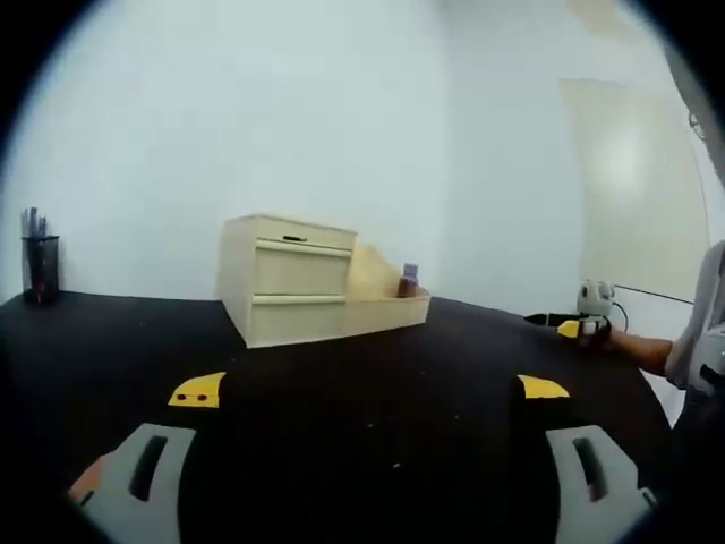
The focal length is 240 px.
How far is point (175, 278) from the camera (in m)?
0.324
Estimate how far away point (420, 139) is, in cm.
69.6
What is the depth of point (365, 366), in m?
0.236
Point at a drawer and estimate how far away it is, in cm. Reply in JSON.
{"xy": [288, 269], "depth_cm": 25.9}
